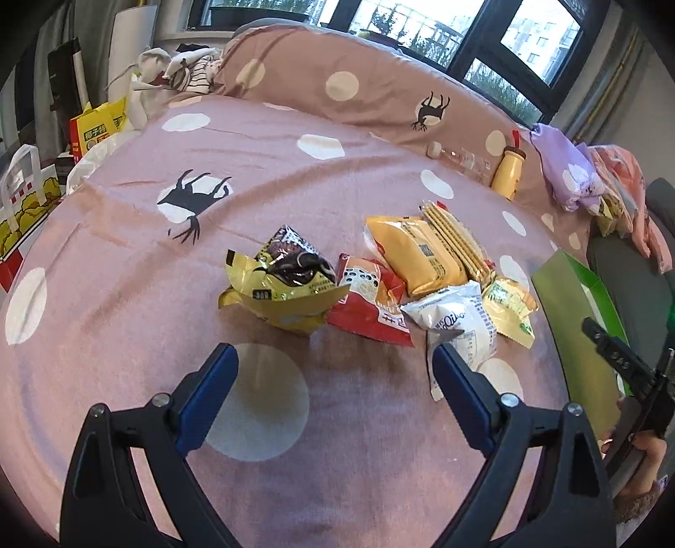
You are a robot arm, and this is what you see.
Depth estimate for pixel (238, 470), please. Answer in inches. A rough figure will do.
4 in
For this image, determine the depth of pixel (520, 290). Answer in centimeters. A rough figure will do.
23 cm
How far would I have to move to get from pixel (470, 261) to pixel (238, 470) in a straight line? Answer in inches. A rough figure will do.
10 in
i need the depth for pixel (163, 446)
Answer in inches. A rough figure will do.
2 in
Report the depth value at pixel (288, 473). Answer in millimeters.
105 mm
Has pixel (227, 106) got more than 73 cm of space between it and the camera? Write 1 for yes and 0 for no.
0
